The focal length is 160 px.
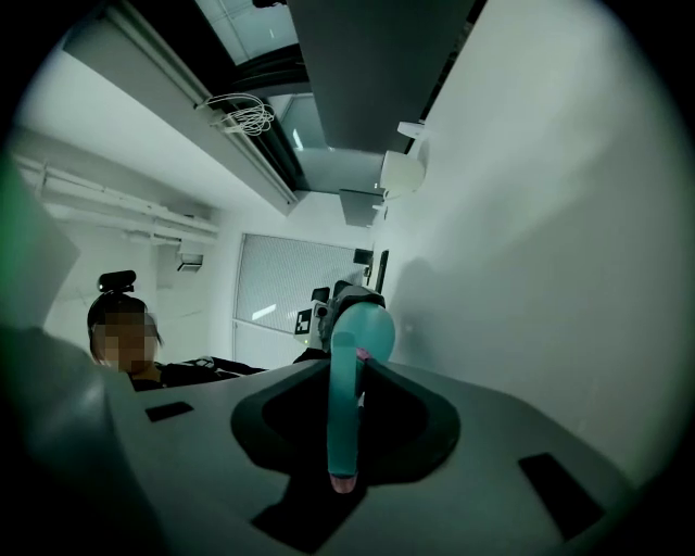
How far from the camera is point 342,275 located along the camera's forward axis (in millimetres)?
1884

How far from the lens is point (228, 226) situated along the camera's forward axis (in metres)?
1.832

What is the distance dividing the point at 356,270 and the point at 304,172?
1.297 meters

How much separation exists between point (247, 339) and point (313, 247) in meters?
1.515

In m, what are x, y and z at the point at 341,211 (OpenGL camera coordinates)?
(-0.094, 0.807, -1.841)

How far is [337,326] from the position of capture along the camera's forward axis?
0.218 m

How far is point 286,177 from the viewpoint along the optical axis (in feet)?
4.961

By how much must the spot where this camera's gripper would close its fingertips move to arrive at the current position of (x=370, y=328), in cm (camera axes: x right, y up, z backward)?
(3.3, -0.6, -8.8)

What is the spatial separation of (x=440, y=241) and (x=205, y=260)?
2.687 meters

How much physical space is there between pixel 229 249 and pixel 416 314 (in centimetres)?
235.6

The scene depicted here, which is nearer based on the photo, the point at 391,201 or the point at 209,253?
the point at 391,201

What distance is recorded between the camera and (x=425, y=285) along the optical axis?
0.241m

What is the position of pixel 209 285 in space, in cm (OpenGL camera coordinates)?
(-193.7, -7.1, -186.2)

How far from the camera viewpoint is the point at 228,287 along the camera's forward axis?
1.872 m

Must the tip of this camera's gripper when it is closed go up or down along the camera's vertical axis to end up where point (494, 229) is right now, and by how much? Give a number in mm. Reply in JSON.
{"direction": "up", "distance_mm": 96}

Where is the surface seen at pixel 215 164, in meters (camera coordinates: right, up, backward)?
(-0.834, 0.719, -0.726)

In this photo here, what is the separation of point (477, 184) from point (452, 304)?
133 mm

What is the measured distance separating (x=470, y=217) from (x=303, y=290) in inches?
74.18

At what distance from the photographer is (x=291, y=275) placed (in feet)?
6.187

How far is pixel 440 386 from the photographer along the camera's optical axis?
2.44 inches

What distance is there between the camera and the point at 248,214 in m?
1.829

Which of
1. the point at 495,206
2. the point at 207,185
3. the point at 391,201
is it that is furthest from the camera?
the point at 207,185

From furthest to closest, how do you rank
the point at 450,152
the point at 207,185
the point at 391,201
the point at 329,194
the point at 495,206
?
the point at 329,194 → the point at 207,185 → the point at 391,201 → the point at 450,152 → the point at 495,206

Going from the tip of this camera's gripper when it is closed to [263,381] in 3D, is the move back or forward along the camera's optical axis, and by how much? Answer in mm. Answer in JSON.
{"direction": "back", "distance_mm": 41}

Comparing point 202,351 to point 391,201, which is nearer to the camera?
point 391,201

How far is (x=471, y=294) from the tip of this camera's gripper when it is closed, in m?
0.130

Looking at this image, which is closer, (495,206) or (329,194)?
(495,206)
